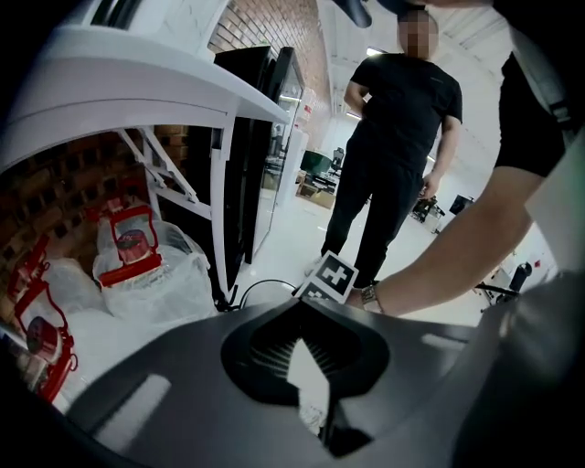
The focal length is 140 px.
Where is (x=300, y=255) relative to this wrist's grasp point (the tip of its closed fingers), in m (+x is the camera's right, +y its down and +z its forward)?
(0.025, 0.128, 0.950)

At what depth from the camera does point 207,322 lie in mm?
63

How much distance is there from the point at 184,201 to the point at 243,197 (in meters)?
0.300

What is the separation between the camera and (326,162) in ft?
8.244

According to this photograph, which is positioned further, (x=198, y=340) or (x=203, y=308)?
(x=203, y=308)

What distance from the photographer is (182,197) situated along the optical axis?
31.9 centimetres

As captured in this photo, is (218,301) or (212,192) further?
(218,301)

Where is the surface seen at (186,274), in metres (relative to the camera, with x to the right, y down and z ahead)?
(-0.222, 0.087, 0.232)

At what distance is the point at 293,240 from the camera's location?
1.179 meters

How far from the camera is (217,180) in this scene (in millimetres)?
268

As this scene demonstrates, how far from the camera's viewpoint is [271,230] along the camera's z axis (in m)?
1.180

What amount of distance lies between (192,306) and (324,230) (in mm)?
1363

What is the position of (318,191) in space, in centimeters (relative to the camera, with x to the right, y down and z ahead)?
(32.9, -59.4, 194.9)

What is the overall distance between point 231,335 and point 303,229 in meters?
1.310

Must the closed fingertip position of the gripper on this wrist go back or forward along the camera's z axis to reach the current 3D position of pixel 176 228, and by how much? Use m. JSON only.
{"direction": "forward", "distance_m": 0.160}

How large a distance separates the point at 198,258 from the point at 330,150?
5656 millimetres

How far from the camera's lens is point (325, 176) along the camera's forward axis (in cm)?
192.0

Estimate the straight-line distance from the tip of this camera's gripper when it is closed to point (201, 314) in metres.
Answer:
0.328

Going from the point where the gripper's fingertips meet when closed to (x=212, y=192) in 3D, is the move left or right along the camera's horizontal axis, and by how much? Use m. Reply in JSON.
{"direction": "left", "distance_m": 0.199}

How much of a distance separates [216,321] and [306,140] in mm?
1674

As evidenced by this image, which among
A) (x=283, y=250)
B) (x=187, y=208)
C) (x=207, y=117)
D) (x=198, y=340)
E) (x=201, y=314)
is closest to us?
(x=198, y=340)

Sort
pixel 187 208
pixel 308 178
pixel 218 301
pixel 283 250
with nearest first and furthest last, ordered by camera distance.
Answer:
1. pixel 187 208
2. pixel 218 301
3. pixel 283 250
4. pixel 308 178

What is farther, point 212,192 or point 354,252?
point 354,252

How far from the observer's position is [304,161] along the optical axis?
249.8cm

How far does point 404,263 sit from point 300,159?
183.8 centimetres

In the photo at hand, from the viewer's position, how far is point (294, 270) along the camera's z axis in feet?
3.040

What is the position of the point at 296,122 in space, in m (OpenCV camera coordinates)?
(0.006, -1.073, 1.132)
